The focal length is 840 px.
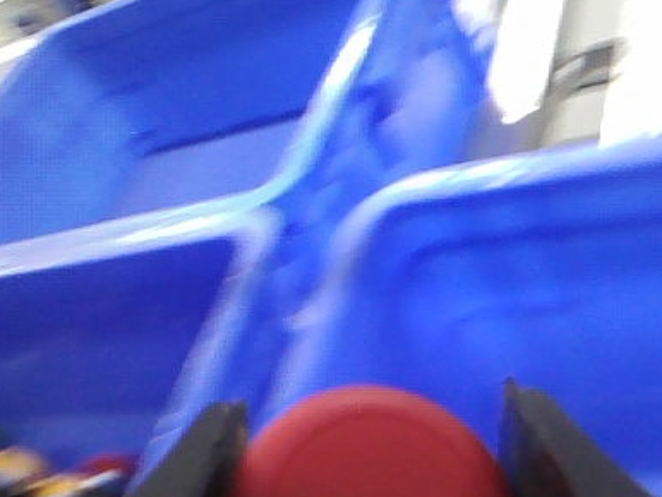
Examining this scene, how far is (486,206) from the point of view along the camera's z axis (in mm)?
356

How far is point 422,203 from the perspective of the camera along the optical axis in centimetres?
36.6

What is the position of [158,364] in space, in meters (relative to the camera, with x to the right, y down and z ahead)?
(-0.110, 0.074, 0.548)

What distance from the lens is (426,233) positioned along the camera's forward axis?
37.8cm

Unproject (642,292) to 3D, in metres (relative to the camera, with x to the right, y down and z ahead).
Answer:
(0.136, 0.019, 0.367)

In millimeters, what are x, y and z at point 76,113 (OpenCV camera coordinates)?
(-254, -135, 854)

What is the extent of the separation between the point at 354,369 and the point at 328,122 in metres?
0.160

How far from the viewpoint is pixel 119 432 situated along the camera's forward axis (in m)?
0.613

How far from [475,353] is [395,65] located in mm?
192

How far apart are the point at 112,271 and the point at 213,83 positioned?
0.375 m

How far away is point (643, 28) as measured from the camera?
2.147 ft

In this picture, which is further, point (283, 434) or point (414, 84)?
point (414, 84)

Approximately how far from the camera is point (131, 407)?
60.7cm

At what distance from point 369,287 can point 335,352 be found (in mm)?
40

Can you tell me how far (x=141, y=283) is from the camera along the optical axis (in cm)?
48.1

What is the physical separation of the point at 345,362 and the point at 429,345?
0.073 m

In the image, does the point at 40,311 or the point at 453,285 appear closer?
the point at 453,285

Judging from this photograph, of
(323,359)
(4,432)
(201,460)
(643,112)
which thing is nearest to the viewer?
(201,460)

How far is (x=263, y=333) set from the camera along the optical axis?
0.389m

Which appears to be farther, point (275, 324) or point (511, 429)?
point (275, 324)

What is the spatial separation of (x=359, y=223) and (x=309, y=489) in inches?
11.09

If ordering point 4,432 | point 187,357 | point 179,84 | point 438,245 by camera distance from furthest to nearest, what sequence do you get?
point 179,84 → point 4,432 → point 187,357 → point 438,245

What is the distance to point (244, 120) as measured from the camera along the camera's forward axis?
83.9 cm
